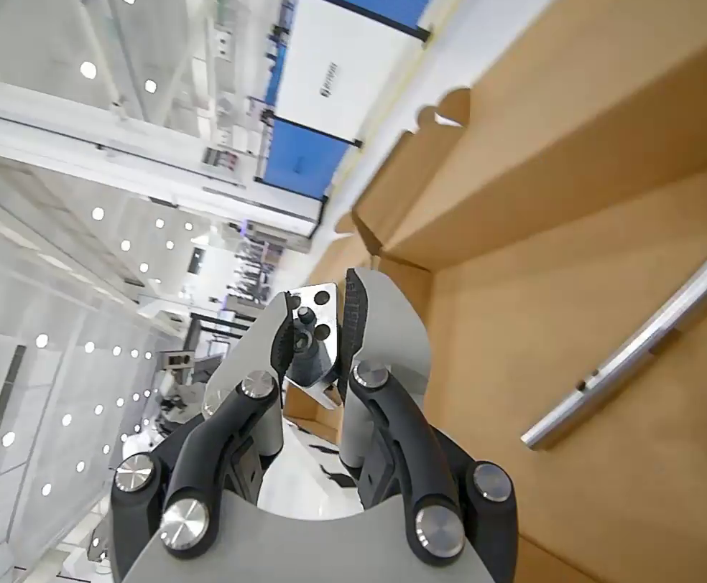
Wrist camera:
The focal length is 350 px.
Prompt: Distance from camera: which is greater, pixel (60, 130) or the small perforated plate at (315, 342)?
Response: Pixel (60, 130).

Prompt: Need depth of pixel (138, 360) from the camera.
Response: Around 5.53 m.

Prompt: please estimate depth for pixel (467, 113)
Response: Around 0.38 m.

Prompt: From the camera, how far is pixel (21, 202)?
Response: Around 3.34 m.

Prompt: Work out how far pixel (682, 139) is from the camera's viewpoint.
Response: Around 0.14 m.

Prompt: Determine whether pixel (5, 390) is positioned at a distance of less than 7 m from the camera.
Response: Yes.

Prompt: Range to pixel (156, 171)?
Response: Around 2.96 m.

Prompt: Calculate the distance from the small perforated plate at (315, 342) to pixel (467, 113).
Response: Around 0.36 m.

